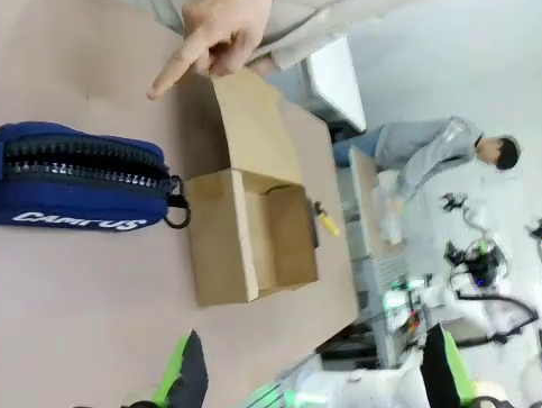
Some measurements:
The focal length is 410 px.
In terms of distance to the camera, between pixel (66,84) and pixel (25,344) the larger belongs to pixel (66,84).
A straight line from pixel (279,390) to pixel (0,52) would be 92.8 cm long.
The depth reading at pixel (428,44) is 264.6 cm.
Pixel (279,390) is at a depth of 95.2 cm.
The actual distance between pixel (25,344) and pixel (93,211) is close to 14.5 cm.
